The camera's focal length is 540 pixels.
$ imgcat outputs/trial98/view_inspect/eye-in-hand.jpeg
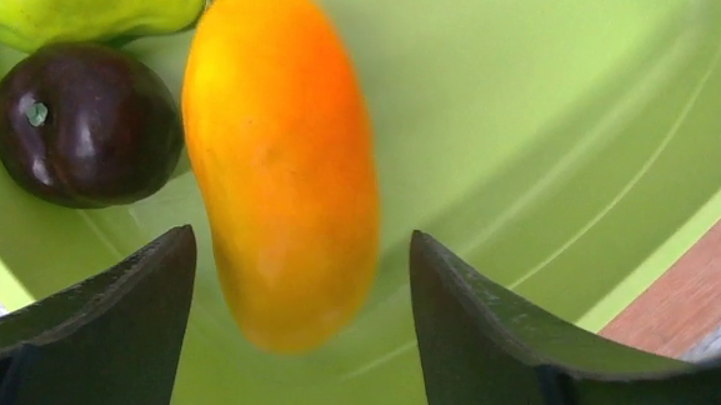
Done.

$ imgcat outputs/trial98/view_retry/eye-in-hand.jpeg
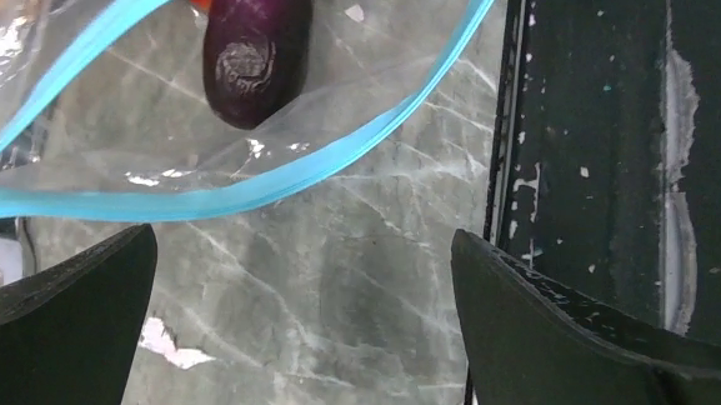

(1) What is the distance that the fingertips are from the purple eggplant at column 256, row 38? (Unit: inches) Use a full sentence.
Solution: Distance from the claw tips to the purple eggplant at column 256, row 38 is estimated at 3.9 in.
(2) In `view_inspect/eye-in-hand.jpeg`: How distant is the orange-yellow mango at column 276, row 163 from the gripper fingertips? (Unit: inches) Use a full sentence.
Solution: From the end effector fingertips to the orange-yellow mango at column 276, row 163 it is 0.9 in.
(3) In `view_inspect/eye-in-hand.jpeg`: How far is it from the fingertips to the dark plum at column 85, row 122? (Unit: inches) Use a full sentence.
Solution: The dark plum at column 85, row 122 sits 3.4 in from the gripper's fingertips.
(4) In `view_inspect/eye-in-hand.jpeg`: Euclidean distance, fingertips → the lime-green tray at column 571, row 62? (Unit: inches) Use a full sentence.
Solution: The distance separating the lime-green tray at column 571, row 62 from the fingertips is 7.7 in.
